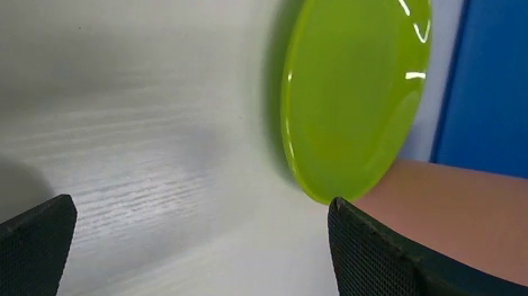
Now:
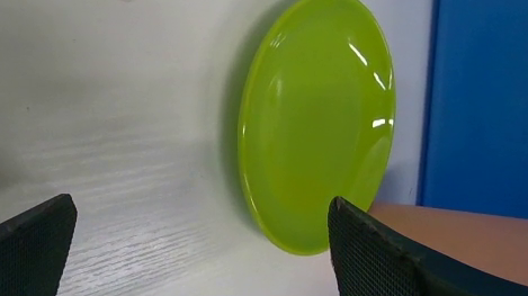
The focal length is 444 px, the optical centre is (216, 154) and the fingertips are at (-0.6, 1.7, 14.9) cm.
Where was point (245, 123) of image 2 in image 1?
[291, 70]
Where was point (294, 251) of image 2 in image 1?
[324, 201]
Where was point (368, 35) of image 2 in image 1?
out of view
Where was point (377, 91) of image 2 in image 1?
[414, 43]
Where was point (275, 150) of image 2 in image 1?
[314, 99]
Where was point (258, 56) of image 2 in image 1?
[307, 2]
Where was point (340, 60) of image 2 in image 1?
[383, 8]
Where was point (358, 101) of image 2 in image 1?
[395, 53]
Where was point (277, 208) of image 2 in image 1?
[311, 158]
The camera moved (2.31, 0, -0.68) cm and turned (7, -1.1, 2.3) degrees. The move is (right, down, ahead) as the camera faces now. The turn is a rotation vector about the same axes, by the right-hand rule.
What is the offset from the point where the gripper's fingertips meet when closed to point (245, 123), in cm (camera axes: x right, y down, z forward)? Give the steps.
In image 1: (291, 70)
Lens distortion: small
With the camera's turn undone = (291, 70) rotated by (-7, 1.1, -2.3) degrees = (296, 122)
Shift in x = 296 − 245 = 51 px
Pixels from centre = 296 − 216 = 80 px
Depth = (focal length × move right − pixels from centre × move ahead) / shift = (444 × 2.31 − 80 × (-0.68)) / 51 = (1025.64 − (-54.4)) / 51 = 1080.04 / 51 = 21.2 cm
Right of the camera = (x − centre x) × depth / focal length = (245 − 216) × 21.2 / 444 = 1.4 cm
Down from the camera = (y − centre y) × depth / focal length = (123 − 154) × 21.2 / 444 = -1.5 cm
From the fingertips = (right, down, depth) − fingertips = (1.4, -1.5, 21.2) − (-0.6, 1.7, 14.9) = (2.0, -3.2, 6.3) cm
Would the fingertips close on that exact spot? no
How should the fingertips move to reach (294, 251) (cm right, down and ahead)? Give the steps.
In image 1: (324, 201)
Lens distortion: small
With the camera's turn undone = (324, 201) rotated by (-7, 1.1, -2.3) degrees = (338, 253)
Shift in x = 338 − 294 = 44 px
Pixels from centre = 338 − 216 = 122 px
Depth = (focal length × move right − pixels from centre × move ahead) / shift = (444 × 2.31 − 122 × (-0.68)) / 44 = (1025.64 − (-82.96)) / 44 = 1108.6 / 44 = 25.2 cm
Right of the camera = (x − centre x) × depth / focal length = (294 − 216) × 25.2 / 444 = 4.4 cm
Down from the camera = (y − centre y) × depth / focal length = (251 − 154) × 25.2 / 444 = 5.5 cm
From the fingertips = (right, down, depth) − fingertips = (4.4, 5.5, 25.2) − (-0.6, 1.7, 14.9) = (5.0, 3.8, 10.3) cm
Would the fingertips close on that exact spot? no
